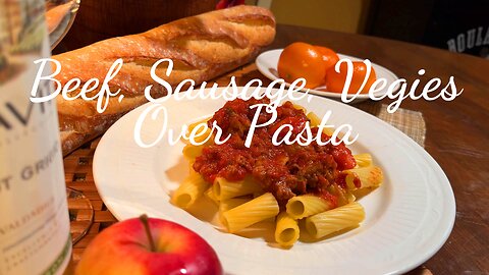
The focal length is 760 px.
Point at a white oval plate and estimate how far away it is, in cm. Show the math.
Position in the image: (272, 73)
Endpoints: (255, 62), (398, 86)
Size in the image = √((398 - 255)² + (86 - 62)²) = 145 px
Physical size ≈ 16.9 cm
Distance from the camera = focal length · physical size / size in the image = 760 · 16.9 / 145 = 88.6 cm
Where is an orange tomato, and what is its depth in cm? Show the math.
Position in the image: (356, 78)
Endpoints: (326, 80), (375, 76)
Size in the image = √((375 - 326)² + (80 - 76)²) = 49 px
Physical size ≈ 5.4 cm
Distance from the camera = focal length · physical size / size in the image = 760 · 5.4 / 49 = 83.8 cm
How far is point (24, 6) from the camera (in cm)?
42.4
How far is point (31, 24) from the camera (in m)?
0.428
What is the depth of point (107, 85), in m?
0.712
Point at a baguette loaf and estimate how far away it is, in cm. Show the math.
Position in the image: (143, 50)
Endpoints: (59, 107), (271, 13)
Size in the image = √((271 - 59)² + (107 - 13)²) = 232 px
Physical size ≈ 24.4 cm
Distance from the camera = focal length · physical size / size in the image = 760 · 24.4 / 232 = 79.9 cm
